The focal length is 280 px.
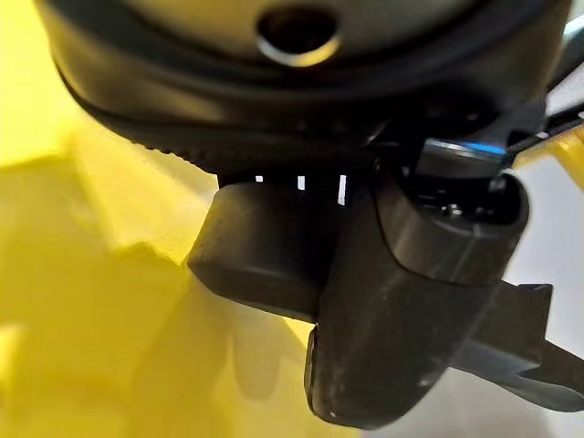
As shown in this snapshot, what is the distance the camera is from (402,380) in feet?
0.221

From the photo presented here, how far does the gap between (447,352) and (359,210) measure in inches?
1.51

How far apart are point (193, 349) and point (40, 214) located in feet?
0.245

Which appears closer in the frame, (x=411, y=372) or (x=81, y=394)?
(x=411, y=372)

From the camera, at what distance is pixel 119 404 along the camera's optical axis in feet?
0.315

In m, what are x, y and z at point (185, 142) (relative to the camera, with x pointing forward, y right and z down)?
(0.062, -0.027, -0.019)

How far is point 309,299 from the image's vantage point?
79 millimetres

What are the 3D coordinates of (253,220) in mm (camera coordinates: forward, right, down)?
(81, -15, -3)

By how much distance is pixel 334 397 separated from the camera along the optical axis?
0.076 metres

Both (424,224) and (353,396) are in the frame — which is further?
(353,396)

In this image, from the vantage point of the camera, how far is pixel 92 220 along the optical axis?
10.3 cm

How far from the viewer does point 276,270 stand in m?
0.078

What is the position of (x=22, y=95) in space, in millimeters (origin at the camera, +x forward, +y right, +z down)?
(92, -96, -46)

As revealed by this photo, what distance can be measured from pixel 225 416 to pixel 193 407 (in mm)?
17

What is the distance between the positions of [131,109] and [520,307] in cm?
11.0

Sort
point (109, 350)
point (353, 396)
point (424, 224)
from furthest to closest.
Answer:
point (109, 350)
point (353, 396)
point (424, 224)

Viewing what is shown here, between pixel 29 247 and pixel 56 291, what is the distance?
0.016 meters

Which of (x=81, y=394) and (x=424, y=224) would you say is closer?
(x=424, y=224)

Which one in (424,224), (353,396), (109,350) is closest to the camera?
(424,224)

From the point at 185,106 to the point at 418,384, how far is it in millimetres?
81

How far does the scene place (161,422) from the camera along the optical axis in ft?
0.335

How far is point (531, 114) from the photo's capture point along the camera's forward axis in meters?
0.055

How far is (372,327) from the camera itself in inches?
2.44
